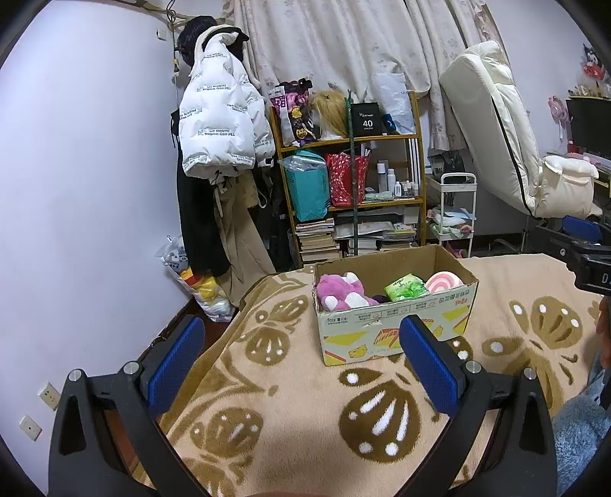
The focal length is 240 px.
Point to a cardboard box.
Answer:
(396, 318)

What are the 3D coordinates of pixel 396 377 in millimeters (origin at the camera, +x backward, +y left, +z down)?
(-285, -136, 185)

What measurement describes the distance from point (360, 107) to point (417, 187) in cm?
49.5

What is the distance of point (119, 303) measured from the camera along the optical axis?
770 mm

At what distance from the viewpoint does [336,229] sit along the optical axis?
1.19 m

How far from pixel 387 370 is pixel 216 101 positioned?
0.93 meters

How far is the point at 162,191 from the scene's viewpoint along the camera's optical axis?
1.03 metres

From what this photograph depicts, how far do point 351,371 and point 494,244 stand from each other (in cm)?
152.0

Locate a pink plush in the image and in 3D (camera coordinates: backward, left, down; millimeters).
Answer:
(341,293), at (-311, -53, 59)

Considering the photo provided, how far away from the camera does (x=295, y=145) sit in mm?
1026

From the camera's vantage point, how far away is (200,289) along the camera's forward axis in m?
1.07

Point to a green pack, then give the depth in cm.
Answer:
(405, 286), 32.2 cm

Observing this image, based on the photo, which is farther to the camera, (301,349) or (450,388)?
(301,349)

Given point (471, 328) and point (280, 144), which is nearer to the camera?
point (471, 328)

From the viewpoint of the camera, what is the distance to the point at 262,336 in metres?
0.43

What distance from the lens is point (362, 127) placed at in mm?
961

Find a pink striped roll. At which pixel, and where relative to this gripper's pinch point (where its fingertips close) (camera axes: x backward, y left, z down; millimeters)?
(444, 282), offset (-171, -211, 14)

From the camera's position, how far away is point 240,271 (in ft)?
3.85

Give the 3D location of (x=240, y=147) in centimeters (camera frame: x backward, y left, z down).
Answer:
(-75.4, 21.9, -35.7)

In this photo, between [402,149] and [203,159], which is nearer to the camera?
[203,159]

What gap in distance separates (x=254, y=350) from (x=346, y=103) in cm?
105.1

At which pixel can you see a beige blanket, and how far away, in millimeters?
[290, 413], 271 millimeters
